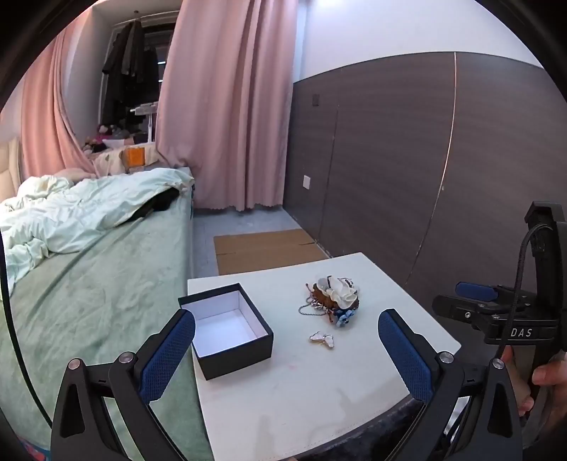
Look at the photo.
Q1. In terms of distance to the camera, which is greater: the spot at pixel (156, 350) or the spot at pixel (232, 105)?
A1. The spot at pixel (232, 105).

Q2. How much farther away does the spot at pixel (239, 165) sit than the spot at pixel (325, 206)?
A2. 0.23m.

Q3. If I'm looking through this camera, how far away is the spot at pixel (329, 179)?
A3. 1.27m.

